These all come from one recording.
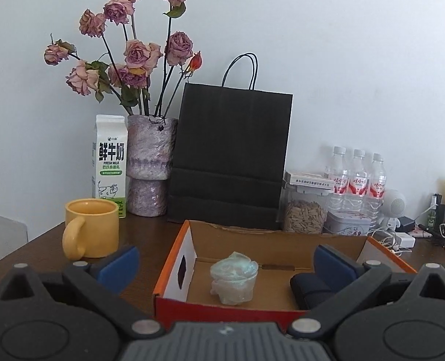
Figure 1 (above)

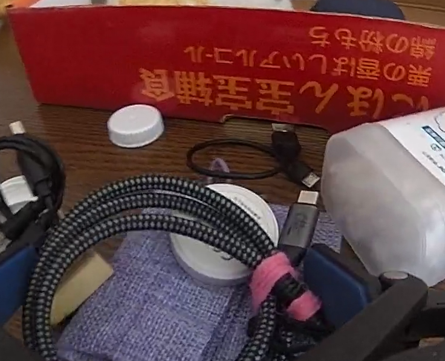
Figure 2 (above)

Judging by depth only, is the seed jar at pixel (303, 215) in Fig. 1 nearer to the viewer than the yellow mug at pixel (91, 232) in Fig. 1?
no
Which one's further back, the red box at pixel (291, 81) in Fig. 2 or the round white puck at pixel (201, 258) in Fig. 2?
red box
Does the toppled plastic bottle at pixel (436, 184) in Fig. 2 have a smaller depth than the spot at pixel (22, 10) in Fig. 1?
yes
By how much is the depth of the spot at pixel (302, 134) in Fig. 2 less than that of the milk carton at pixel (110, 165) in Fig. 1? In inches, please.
13.2
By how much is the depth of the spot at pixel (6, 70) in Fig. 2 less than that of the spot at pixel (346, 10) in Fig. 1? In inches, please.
12.1
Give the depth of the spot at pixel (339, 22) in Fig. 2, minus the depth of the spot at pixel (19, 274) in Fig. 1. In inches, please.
4.6
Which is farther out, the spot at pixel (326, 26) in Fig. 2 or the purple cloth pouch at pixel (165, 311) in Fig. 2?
spot at pixel (326, 26) in Fig. 2
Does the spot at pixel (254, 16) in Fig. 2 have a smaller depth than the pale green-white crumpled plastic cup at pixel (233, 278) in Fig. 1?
yes
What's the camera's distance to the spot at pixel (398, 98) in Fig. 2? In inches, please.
8.1
